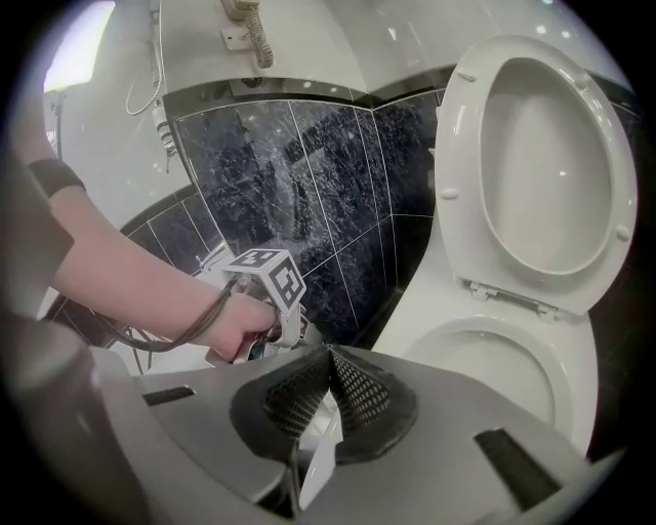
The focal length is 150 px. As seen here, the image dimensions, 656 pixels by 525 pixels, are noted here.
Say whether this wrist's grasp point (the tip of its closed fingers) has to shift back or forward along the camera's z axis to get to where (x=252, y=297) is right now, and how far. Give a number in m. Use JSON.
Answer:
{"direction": "forward", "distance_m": 0.052}

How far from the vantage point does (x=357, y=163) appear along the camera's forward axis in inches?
16.31

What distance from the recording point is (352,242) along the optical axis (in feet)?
1.566

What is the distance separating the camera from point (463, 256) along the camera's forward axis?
0.693 ft

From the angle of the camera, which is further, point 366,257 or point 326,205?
point 366,257

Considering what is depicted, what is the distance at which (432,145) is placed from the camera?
0.350m

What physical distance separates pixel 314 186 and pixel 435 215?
34.0 cm

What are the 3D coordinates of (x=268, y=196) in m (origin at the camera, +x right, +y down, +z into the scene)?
(-0.125, -0.136, 0.281)

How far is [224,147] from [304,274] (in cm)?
32.1

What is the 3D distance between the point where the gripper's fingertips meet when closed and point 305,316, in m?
0.334

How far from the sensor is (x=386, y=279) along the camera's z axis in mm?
703

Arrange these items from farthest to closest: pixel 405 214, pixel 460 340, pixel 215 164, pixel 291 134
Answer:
pixel 405 214 → pixel 291 134 → pixel 460 340 → pixel 215 164

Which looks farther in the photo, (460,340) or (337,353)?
(460,340)

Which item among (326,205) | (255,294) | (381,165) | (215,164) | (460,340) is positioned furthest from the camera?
(381,165)

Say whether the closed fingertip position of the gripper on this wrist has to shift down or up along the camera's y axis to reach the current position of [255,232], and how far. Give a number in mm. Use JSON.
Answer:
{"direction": "up", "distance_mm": 117}

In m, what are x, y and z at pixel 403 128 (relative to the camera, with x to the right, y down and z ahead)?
(0.234, -0.441, 0.376)

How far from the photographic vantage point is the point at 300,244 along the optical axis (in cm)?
35.9

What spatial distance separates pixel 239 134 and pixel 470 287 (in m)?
0.513

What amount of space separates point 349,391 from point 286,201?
1.086ft

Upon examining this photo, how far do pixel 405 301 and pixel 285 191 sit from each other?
33.2cm

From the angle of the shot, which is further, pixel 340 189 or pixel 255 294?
pixel 340 189

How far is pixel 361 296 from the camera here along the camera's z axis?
587 mm

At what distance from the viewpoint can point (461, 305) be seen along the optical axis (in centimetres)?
22.6

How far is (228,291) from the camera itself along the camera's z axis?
0.136m

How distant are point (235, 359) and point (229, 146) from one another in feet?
1.082

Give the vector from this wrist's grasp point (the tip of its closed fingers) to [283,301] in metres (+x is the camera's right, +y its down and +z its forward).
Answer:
(-0.046, -0.011, 0.059)

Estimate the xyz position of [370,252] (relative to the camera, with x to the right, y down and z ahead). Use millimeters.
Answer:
(147, -44, 559)
